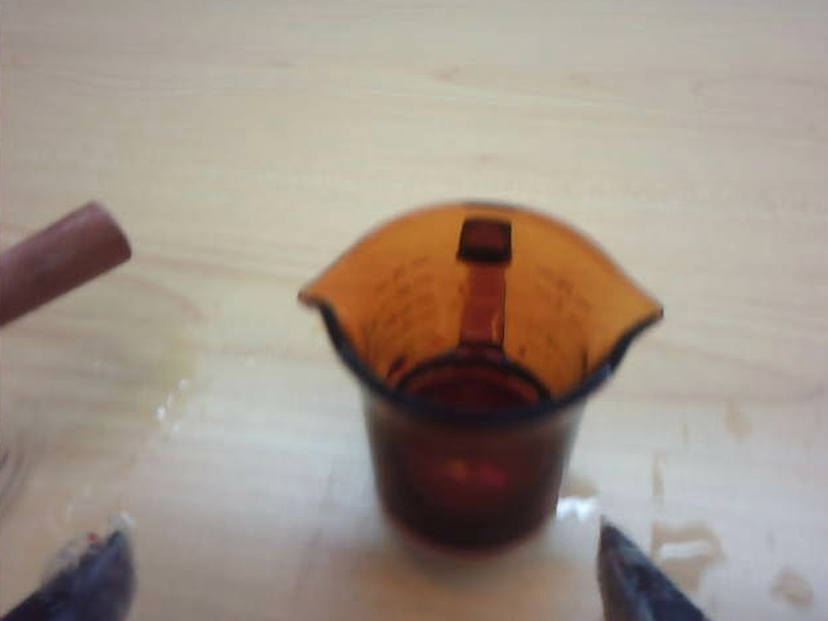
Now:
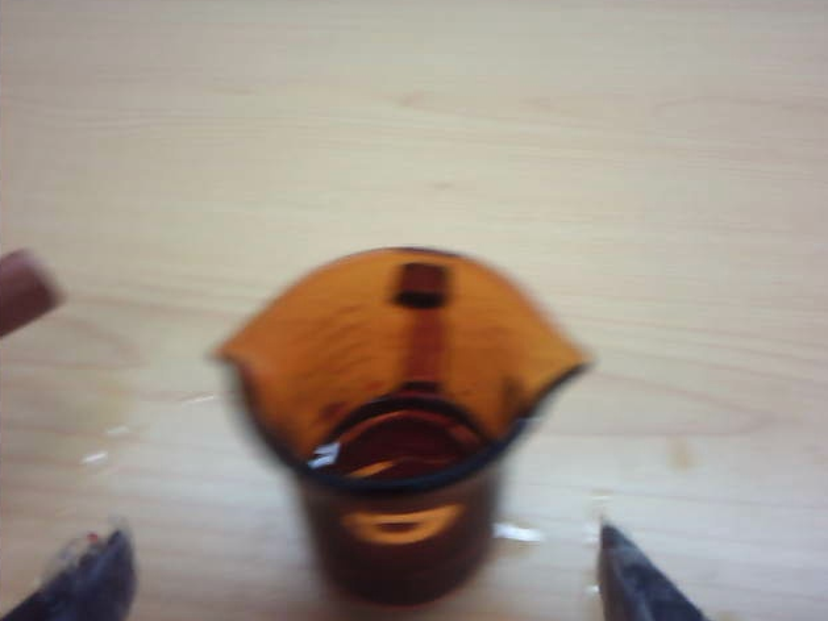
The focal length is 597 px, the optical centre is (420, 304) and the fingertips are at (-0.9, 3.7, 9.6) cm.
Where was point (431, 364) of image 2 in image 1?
[493, 322]
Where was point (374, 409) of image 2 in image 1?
[438, 365]
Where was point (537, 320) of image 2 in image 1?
[611, 271]
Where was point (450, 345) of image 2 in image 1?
[513, 303]
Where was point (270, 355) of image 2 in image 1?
[348, 302]
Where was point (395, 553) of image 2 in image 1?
[465, 497]
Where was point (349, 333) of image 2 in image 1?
[417, 286]
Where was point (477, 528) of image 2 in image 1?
[545, 478]
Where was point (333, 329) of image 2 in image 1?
[403, 281]
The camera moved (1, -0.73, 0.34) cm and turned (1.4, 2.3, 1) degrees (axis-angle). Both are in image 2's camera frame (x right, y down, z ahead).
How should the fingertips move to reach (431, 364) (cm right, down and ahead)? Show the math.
Same point in image 1: (493, 322)
Lens distortion: small
Corrected for the turn = (493, 322) rotated by (-1.4, -2.3, -1) degrees = (469, 335)
Disparity in x = 469 - 431 = 38 px
Pixels from centre = 469 - 420 = 49 px
Depth = (focal length * move right - pixels from centre * move ahead) / disparity = (597 * 1 - 49 * 0.34) / 38 = (597 - 16.66) / 38 = 580.34 / 38 = 15.3 cm
Right of the camera = (x - centre x) * depth / focal length = (431 - 420) * 15.3 / 597 = 0.3 cm
Down from the camera = (y - centre y) * depth / focal length = (364 - 304) * 15.3 / 597 = 1.5 cm
From the fingertips = (right, down, depth) - fingertips = (0.3, 1.5, 15.3) - (-0.9, 3.7, 9.6) = (1.2, -2.2, 5.7) cm
Is that point where the fingertips would close? no
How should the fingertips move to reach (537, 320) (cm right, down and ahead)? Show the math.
Same point in image 1: (611, 271)
Lens distortion: small
Corrected for the turn = (611, 271) rotated by (-1.4, -2.3, -1) degrees = (584, 283)
Disparity in x = 584 - 537 = 47 px
Pixels from centre = 584 - 420 = 164 px
Depth = (focal length * move right - pixels from centre * move ahead) / disparity = (597 * 1 - 164 * 0.34) / 47 = (597 - 55.76) / 47 = 541.24 / 47 = 11.5 cm
Right of the camera = (x - centre x) * depth / focal length = (537 - 420) * 11.5 / 597 = 2.3 cm
Down from the camera = (y - centre y) * depth / focal length = (320 - 304) * 11.5 / 597 = 0.3 cm
From the fingertips = (right, down, depth) - fingertips = (2.3, 0.3, 11.5) - (-0.9, 3.7, 9.6) = (3.2, -3.4, 1.9) cm
Is that point where the fingertips would close? no
